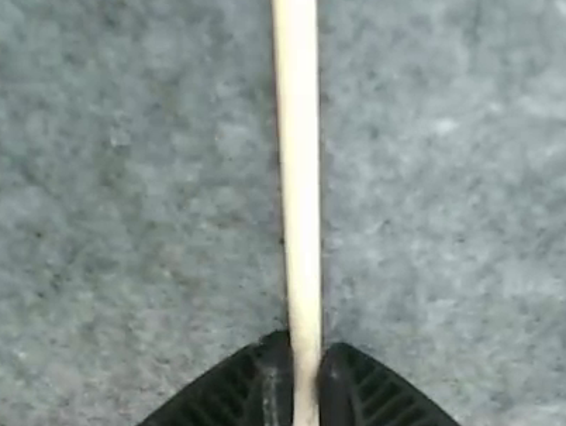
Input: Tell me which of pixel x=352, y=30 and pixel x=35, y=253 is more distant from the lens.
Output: pixel x=35, y=253
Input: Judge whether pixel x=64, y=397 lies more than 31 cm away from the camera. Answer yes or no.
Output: no
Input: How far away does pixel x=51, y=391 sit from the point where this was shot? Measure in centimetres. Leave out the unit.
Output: 13.1
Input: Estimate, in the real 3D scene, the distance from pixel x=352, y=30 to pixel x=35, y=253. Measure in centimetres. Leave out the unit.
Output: 6.6
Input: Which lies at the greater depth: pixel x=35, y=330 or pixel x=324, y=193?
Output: pixel x=35, y=330
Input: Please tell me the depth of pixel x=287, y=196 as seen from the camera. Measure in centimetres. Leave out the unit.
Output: 9.8
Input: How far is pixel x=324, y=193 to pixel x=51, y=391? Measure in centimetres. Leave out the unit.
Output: 7.2
